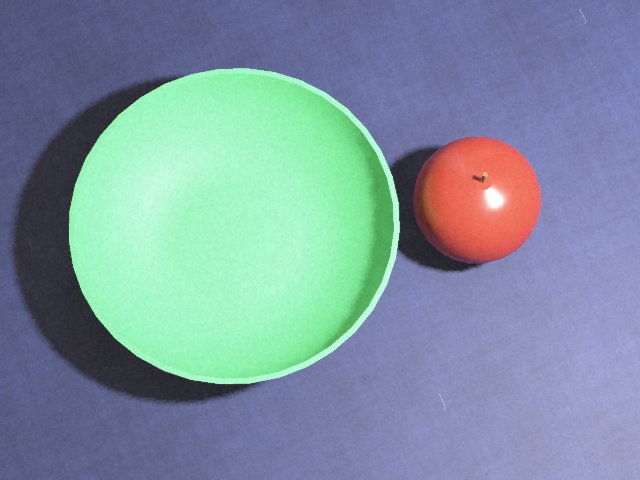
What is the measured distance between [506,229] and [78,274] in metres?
0.230

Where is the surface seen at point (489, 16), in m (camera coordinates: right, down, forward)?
(0.102, -0.135, 0.821)

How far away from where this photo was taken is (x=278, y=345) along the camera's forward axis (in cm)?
74.7

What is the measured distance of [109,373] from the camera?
29.90 inches

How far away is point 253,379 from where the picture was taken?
713 mm

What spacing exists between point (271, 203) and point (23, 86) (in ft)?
0.546

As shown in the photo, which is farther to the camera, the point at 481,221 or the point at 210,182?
the point at 210,182

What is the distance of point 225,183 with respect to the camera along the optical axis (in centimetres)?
78.7

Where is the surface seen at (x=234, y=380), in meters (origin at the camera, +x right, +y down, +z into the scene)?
(-0.045, 0.074, 0.713)

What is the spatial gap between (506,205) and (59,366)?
0.864ft

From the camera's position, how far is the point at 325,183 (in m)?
0.780

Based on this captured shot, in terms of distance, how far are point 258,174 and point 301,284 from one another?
2.78 inches

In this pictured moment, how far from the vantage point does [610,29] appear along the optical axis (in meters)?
0.818

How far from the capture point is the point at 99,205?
29.89 inches

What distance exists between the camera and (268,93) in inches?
30.41

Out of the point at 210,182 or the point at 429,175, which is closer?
the point at 429,175

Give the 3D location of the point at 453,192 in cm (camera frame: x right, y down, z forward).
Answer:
(7.1, -2.5, 72.4)

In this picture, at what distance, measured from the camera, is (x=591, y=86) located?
0.808 metres

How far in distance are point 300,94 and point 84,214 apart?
5.42 inches

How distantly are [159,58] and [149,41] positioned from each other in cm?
1.3
